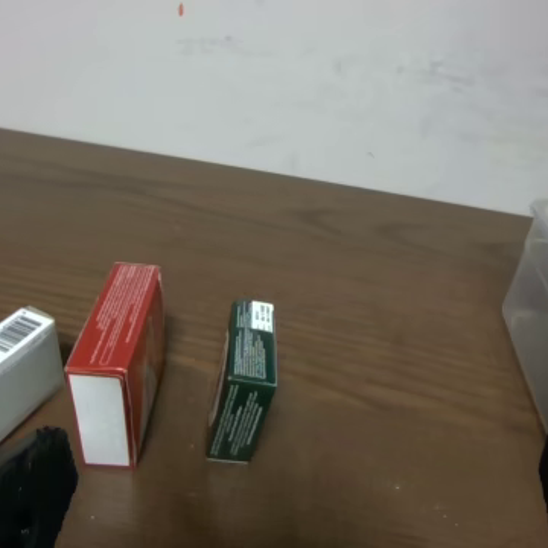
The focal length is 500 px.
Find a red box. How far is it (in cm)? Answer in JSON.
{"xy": [114, 367], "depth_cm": 22.2}
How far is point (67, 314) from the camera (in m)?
0.354
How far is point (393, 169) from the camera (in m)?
0.587
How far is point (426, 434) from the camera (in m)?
0.305
